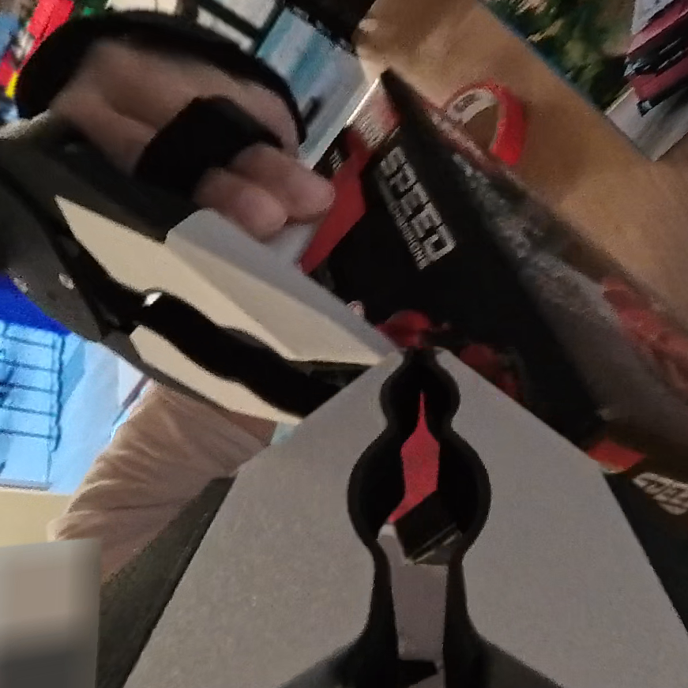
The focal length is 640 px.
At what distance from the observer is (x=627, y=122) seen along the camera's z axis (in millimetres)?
382

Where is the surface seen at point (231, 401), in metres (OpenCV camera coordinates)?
(-0.035, 0.021, 0.215)

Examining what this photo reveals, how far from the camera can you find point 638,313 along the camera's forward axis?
7.90 inches

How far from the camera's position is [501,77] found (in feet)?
1.832

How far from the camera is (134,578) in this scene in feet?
0.266

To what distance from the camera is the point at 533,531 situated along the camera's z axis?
0.081 m

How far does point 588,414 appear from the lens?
119 millimetres

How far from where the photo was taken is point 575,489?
3.45 inches

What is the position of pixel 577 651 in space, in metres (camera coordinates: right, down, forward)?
(0.026, 0.034, 0.064)

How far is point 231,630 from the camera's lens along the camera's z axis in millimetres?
72

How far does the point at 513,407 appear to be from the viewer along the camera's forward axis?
0.108m
